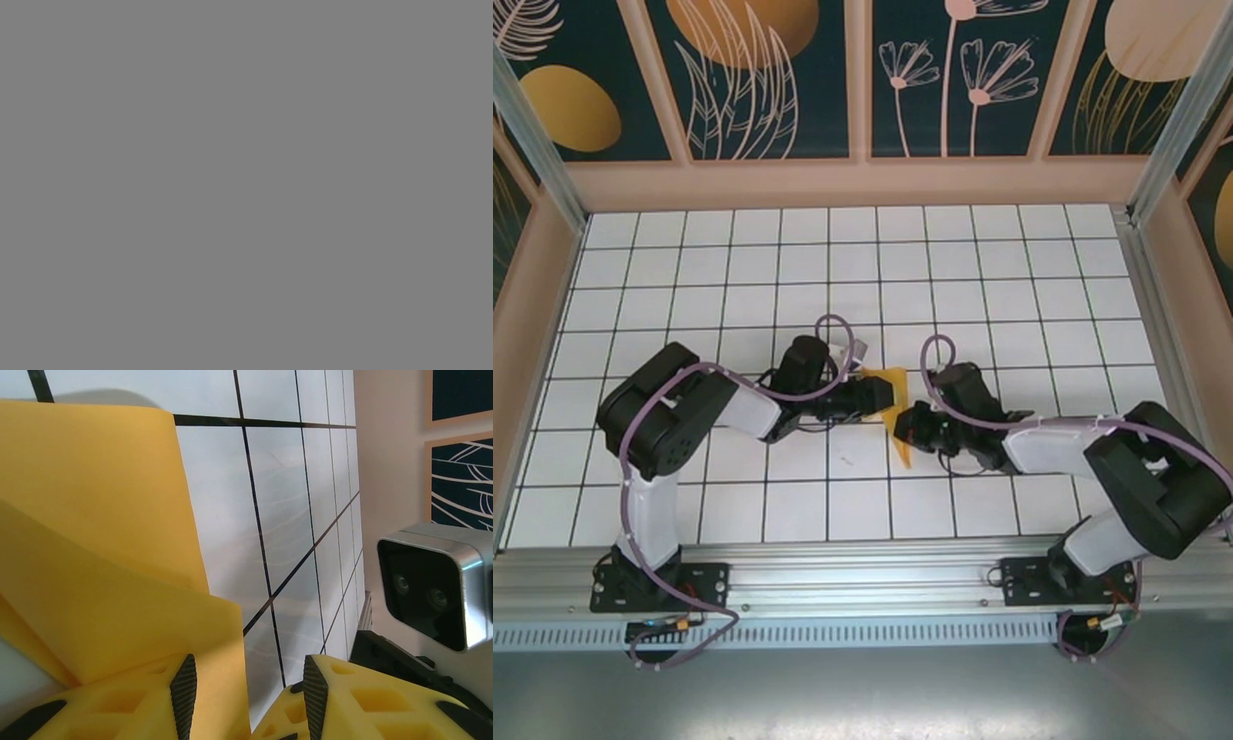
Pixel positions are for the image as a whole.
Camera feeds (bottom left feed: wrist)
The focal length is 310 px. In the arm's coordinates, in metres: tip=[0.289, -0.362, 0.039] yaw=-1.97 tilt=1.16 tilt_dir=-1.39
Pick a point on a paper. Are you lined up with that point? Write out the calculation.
Paper: at (101, 524)
Spot straight below the gripper: (200, 659)
Offset right in the image ≈ -0.033 m
Offset up in the image ≈ 0.042 m
Image right, in the arm's axes = (cos(yaw), sin(yaw)) = (cos(-1.97), sin(-1.97)) = (-0.389, -0.921)
Image up, in the arm's axes = (-sin(yaw), cos(yaw)) = (0.921, -0.389)
Move = offset right × image right + offset up × image up = -0.033 × (-0.389, -0.921) + 0.042 × (0.921, -0.389) = (0.052, 0.014) m
Target = tip + move = (0.289, -0.362) + (0.052, 0.014) = (0.341, -0.348) m
Length of the move = √(0.052² + 0.014²) = 0.054 m
Lined up (within 0.02 m)? 0.054 ≥ 0.02, so no
